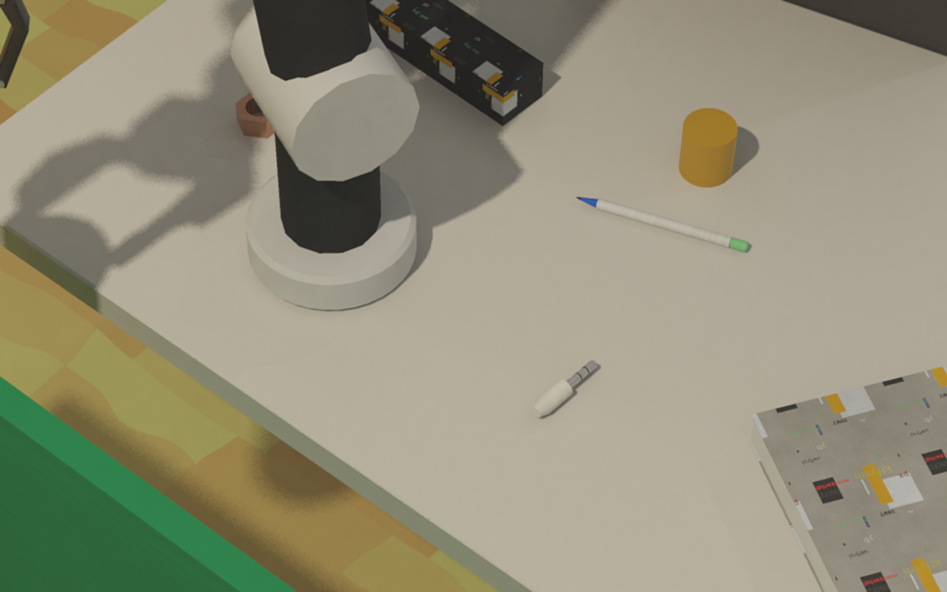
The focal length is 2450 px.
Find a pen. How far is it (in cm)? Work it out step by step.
Position in the image: (667, 223)
Opposite edges: (575, 197), (747, 247)
Size in pixels = √((747 - 575)² + (247 - 197)²) = 179 px
True size ≈ 13.3 cm
Distance from the camera = focal length · true size / size in pixels = 2450 · 13.3 / 179 = 182.0 cm
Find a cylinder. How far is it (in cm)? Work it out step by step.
Position in the image: (707, 147)
Opposite edges: (703, 186), (712, 108)
Size in pixels = √((712 - 703)² + (186 - 108)²) = 79 px
True size ≈ 5.8 cm
Distance from the camera = focal length · true size / size in pixels = 2450 · 5.8 / 79 = 179.9 cm
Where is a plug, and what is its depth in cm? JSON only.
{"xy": [560, 391], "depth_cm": 168.1}
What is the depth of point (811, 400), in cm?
165.9
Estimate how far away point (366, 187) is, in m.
1.697
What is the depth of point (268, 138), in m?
1.851
